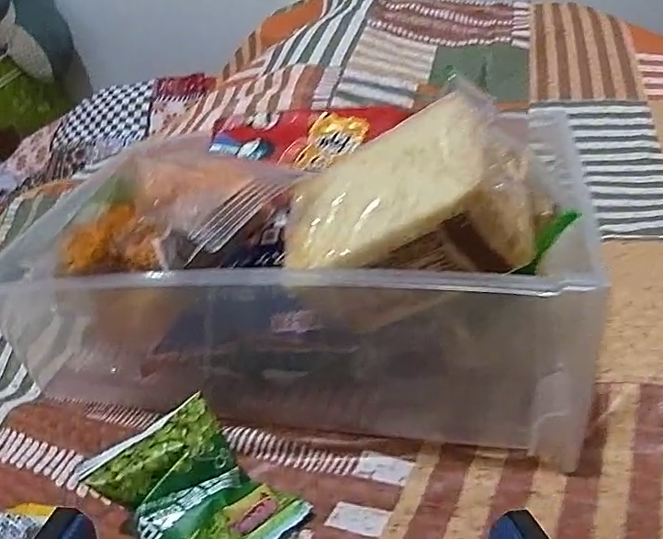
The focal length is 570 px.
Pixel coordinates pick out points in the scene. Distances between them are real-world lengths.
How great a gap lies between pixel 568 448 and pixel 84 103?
1.131 metres

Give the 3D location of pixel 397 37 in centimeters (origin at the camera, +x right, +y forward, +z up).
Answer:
(7.7, 61.5, 27.0)

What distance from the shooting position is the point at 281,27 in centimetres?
77.0

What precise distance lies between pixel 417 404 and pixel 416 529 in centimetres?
4.1

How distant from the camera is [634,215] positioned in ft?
1.044

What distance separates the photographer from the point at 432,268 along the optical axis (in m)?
0.161

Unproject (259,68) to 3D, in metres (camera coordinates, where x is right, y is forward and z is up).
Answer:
(-0.078, 0.621, 0.233)

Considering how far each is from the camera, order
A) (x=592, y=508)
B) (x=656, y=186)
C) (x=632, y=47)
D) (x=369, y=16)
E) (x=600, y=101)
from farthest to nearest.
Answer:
(x=369, y=16) > (x=632, y=47) > (x=600, y=101) > (x=656, y=186) > (x=592, y=508)

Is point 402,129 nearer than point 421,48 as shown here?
Yes

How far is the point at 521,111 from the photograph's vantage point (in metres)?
0.522

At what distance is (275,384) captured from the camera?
0.195 metres

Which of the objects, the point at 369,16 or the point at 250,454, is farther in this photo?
the point at 369,16

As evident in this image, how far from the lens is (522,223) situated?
6.21 inches

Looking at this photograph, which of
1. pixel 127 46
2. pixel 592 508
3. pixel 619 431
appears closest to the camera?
pixel 592 508

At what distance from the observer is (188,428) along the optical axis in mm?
188

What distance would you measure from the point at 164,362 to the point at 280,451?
55mm

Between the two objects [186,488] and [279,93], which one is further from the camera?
[279,93]

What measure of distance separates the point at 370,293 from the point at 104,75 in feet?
5.882

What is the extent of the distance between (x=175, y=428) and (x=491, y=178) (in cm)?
13.1

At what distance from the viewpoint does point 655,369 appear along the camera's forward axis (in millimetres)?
190

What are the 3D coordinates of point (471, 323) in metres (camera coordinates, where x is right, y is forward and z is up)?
(0.039, 0.154, -0.014)

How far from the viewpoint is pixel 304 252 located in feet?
0.573

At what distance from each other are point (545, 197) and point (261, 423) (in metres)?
0.134
